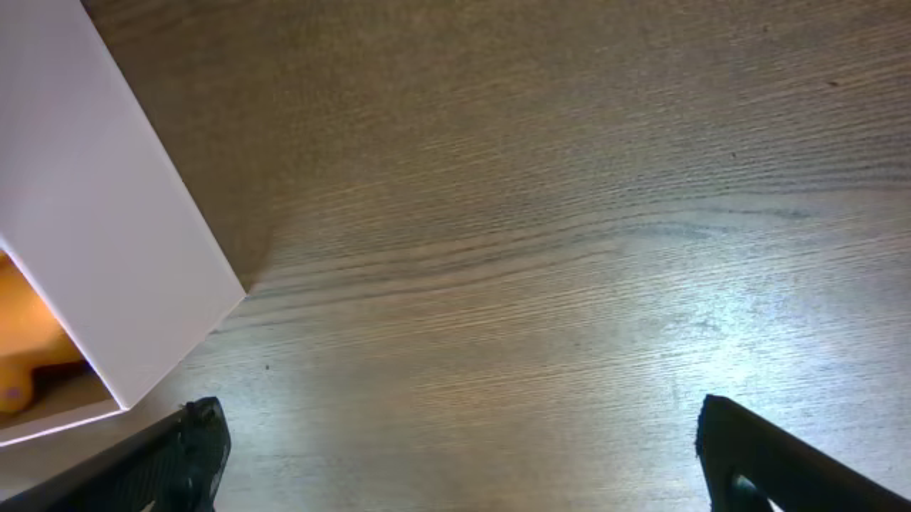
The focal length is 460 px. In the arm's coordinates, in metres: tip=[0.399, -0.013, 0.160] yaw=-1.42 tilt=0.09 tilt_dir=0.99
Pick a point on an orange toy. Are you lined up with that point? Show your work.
Orange toy: pixel (36, 346)
Where the gripper would land: (473, 206)
Offset right in the picture ≈ -0.219 m
Offset up in the picture ≈ -0.061 m
Picture right, in the arm's axes = (cos(yaw), sin(yaw)) = (cos(-1.42), sin(-1.42)) = (0.150, -0.989)
Picture up, in the arm's axes = (-sin(yaw), cos(yaw)) = (0.989, 0.150)
Move = offset right × picture right + offset up × picture up = -0.219 × (0.150, -0.989) + (-0.061) × (0.989, 0.150) = (-0.093, 0.207) m
Target = tip + move = (0.399, -0.013) + (-0.093, 0.207) = (0.306, 0.194) m
Distance to move = √((-0.093)² + 0.207²) = 0.227 m
Lined up (within 0.02 m)? 0.227 ≥ 0.02, so no
